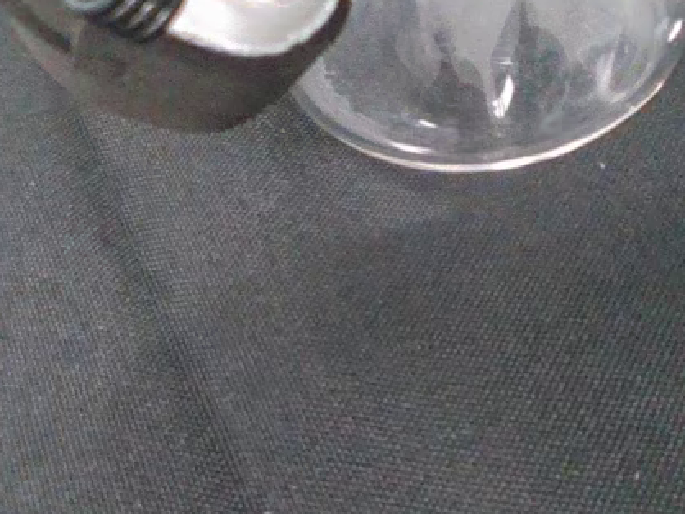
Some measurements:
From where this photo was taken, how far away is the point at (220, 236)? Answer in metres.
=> About 0.147 metres
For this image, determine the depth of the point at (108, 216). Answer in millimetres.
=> About 153 millimetres
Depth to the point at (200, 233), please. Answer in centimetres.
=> About 14.8 centimetres
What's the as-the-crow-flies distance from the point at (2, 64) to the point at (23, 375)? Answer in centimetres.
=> About 6.5 centimetres
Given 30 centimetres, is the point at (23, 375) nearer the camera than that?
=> Yes
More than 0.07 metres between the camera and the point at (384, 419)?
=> Yes
